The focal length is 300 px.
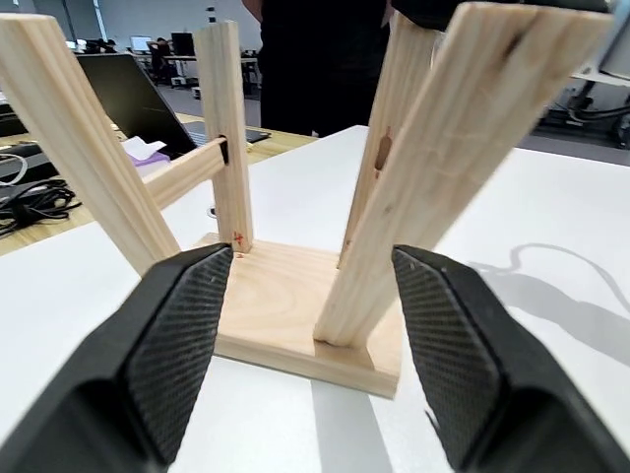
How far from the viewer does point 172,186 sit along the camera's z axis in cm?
15.2

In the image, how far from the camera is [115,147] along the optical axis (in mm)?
119

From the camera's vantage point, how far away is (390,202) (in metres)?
0.112

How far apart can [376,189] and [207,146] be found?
0.133 m

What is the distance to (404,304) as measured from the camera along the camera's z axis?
0.091 meters

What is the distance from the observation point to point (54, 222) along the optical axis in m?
0.466

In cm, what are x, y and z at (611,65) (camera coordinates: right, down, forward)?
(19.9, -11.9, 19.3)

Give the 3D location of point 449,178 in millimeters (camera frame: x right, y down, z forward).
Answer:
(46, -23, 102)

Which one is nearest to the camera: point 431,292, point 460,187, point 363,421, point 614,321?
point 431,292

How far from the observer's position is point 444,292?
2.62 inches

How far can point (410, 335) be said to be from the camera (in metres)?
0.085

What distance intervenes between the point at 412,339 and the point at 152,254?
0.408 feet

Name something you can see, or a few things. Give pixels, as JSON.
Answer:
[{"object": "seat board", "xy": [284, 296]}]

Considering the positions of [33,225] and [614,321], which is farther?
[33,225]

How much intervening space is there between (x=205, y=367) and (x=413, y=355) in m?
0.058

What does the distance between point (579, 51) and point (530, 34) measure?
1.3cm

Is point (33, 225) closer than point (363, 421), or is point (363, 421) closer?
point (363, 421)

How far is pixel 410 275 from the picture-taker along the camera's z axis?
8.6 centimetres
